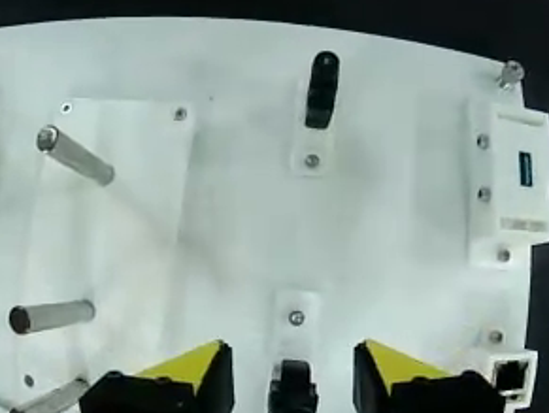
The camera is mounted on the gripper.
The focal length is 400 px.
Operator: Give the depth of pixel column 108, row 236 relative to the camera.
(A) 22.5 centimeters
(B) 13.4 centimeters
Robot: B
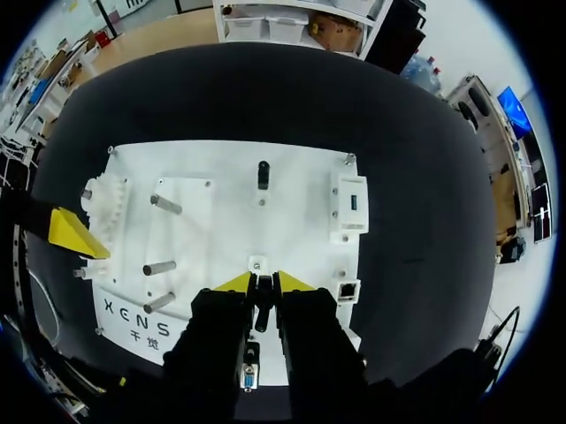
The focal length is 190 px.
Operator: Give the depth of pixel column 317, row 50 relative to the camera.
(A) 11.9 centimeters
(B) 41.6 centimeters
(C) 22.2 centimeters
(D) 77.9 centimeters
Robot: C
